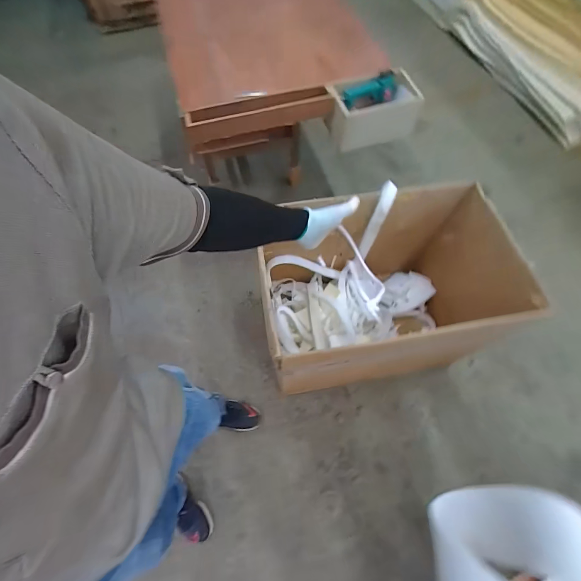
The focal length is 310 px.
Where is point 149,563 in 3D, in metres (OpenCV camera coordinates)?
(-0.271, 0.526, 0.587)

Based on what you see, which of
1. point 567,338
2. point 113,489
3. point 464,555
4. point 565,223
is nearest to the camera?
point 113,489

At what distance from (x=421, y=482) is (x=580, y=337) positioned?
2.653 feet

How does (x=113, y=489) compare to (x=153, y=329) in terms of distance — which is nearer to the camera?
(x=113, y=489)

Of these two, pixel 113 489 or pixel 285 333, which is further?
pixel 285 333

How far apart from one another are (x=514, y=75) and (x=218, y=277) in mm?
2232

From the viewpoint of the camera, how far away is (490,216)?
1079mm

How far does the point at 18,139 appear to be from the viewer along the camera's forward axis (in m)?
0.152

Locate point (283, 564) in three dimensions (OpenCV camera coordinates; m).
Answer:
(-0.024, 0.956, 1.065)

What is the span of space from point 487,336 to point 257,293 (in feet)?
3.098

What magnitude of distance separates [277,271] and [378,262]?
436mm

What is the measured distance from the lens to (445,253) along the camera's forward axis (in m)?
1.282

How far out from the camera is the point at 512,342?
4.255 feet

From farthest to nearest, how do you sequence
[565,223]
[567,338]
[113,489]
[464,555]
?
[565,223] → [567,338] → [464,555] → [113,489]

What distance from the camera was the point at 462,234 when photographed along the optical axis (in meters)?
1.184

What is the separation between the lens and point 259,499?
115.4cm

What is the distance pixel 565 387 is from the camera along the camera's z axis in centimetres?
115.5

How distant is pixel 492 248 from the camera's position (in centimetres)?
112.5

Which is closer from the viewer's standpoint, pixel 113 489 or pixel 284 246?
pixel 113 489

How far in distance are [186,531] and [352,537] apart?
582 millimetres

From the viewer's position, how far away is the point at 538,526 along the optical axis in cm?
51.4

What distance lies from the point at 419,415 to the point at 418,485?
25.3 cm

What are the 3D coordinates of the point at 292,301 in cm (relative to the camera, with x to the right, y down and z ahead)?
(0.8, 5.0, 137.6)
